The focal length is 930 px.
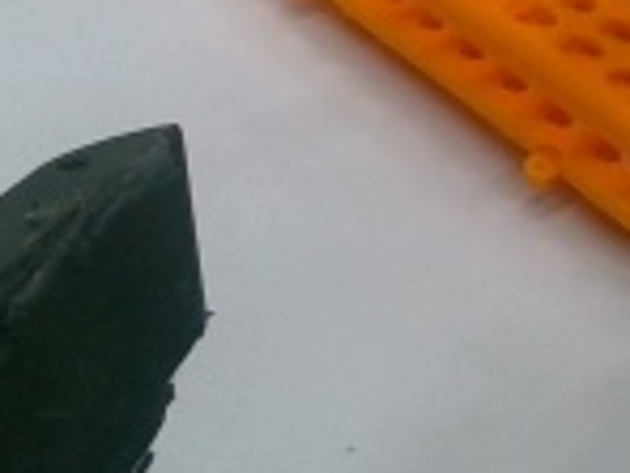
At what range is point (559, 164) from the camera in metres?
0.293

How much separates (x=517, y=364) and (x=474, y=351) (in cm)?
1.2

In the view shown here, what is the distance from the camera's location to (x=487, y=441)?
24.1 cm

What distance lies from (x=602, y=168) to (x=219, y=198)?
120 millimetres

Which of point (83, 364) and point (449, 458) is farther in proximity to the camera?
point (449, 458)

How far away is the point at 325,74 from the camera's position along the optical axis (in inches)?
13.70

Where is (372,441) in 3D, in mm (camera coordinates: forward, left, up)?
(240, -15, -51)

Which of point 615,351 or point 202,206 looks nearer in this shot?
point 615,351

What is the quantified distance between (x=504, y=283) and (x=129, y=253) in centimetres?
20.9

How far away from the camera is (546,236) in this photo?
294 mm

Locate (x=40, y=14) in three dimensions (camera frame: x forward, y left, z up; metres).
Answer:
(0.361, 0.096, 0.081)

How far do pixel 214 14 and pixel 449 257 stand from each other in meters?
0.148

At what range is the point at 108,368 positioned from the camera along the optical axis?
0.270ft

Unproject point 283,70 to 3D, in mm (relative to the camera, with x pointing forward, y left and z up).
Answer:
(348, 11, 61)

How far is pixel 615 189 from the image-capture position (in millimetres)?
281

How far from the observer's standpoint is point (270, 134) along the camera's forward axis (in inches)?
12.70

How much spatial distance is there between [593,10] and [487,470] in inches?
6.41

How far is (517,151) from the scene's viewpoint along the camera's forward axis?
0.324m

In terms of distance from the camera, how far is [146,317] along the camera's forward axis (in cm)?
8.6

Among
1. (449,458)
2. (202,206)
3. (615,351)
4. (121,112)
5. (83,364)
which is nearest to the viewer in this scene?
(83,364)

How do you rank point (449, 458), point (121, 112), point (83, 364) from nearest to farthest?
point (83, 364) < point (449, 458) < point (121, 112)

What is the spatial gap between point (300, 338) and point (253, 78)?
0.118 m
